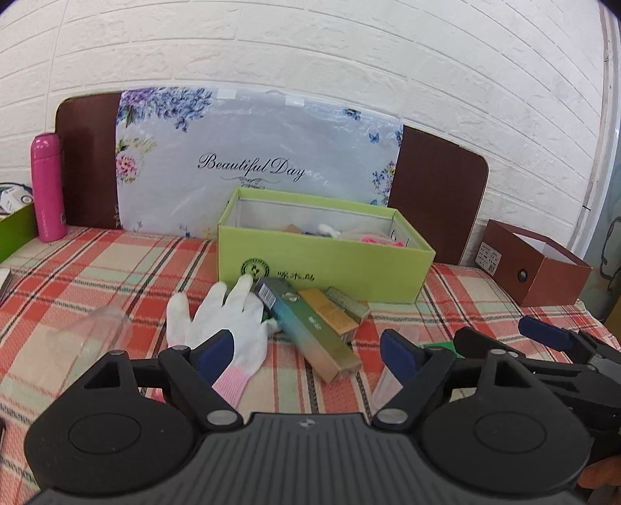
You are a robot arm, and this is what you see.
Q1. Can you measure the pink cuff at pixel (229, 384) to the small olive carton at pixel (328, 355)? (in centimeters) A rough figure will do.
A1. 9 cm.

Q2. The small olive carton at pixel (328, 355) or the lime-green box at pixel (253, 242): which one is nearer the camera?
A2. The small olive carton.

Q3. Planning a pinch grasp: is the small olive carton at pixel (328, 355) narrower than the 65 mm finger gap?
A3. Yes.

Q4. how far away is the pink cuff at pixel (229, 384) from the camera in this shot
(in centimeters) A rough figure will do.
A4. 23 cm.

